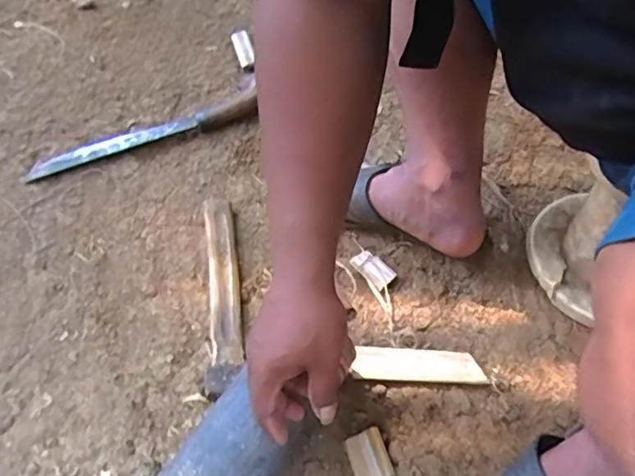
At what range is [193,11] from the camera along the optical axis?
1099 mm

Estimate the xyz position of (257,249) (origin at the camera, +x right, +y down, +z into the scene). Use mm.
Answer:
(-79, 14, 725)

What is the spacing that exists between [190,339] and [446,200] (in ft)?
1.099

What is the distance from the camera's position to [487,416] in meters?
0.592

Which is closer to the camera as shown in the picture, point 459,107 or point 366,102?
point 366,102

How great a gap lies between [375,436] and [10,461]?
0.374 m

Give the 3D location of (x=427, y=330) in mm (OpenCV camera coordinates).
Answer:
(129, 108, 652)

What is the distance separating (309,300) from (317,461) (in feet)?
0.732

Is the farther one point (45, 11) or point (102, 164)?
point (45, 11)

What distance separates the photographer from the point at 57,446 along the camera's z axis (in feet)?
1.893

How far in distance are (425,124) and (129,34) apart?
69.3 cm

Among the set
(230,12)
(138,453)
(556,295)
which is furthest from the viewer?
(230,12)

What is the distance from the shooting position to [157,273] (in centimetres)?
70.9

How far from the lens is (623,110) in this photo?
0.975 ft

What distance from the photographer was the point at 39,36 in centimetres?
104.6

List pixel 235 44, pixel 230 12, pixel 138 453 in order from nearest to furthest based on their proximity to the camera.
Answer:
pixel 138 453, pixel 235 44, pixel 230 12

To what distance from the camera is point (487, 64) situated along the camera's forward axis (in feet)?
1.912

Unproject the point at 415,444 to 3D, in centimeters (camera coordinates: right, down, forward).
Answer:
(10.1, 21.2, 57.2)

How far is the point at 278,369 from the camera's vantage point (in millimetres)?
440

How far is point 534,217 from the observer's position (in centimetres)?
73.6

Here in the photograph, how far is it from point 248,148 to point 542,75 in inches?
21.29

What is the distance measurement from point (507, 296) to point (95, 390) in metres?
0.487

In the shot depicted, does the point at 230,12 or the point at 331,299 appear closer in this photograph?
the point at 331,299
